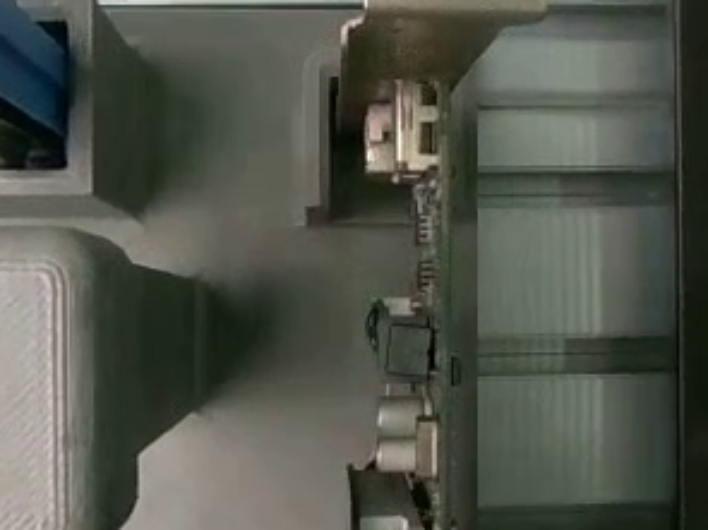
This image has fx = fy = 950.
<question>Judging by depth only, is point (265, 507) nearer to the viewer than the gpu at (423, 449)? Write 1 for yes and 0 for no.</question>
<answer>0</answer>
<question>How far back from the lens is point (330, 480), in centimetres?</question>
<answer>~21 centimetres</answer>
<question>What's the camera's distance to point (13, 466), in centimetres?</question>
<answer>~7 centimetres</answer>
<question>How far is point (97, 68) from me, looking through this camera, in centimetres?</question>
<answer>~18 centimetres</answer>
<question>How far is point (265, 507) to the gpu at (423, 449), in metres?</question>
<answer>~0.08 metres</answer>
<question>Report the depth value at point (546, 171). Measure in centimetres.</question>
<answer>~22 centimetres</answer>
